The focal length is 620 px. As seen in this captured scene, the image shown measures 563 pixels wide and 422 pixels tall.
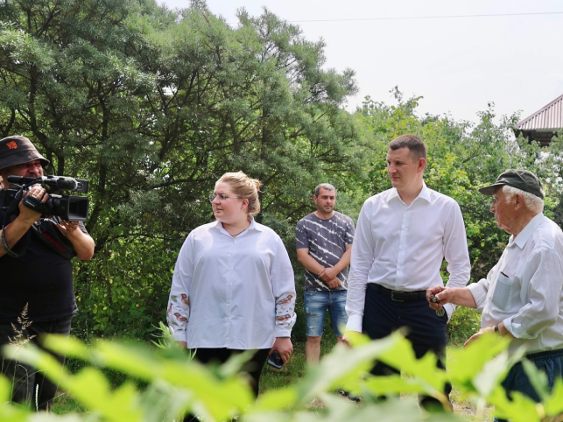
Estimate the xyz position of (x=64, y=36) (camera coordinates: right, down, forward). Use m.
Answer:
(-2.55, -2.06, 7.54)

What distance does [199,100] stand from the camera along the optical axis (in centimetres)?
777

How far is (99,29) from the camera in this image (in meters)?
7.44

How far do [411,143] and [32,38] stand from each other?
4873 millimetres

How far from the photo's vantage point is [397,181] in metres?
3.97

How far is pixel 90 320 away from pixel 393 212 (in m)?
4.53

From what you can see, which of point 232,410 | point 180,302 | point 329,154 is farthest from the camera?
point 329,154

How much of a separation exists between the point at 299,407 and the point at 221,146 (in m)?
7.55

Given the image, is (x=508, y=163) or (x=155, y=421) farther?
(x=508, y=163)

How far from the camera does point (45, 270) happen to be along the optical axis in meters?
3.48

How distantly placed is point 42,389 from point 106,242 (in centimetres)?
426

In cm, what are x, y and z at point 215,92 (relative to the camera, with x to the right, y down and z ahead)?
(-81, -147, 781)

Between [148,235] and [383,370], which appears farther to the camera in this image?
[148,235]

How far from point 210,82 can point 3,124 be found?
7.97 feet

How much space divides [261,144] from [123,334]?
2794mm

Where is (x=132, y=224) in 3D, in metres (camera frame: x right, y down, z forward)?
(-1.74, 0.16, 7.42)

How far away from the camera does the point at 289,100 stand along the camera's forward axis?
7789 mm

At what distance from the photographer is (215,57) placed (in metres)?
7.65

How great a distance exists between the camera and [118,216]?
24.6ft

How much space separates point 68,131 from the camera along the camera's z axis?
7.46 m

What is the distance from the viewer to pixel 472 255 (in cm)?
1191

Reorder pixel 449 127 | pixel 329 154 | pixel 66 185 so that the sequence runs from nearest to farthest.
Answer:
pixel 66 185 < pixel 329 154 < pixel 449 127

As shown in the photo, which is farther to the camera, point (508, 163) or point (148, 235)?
point (508, 163)
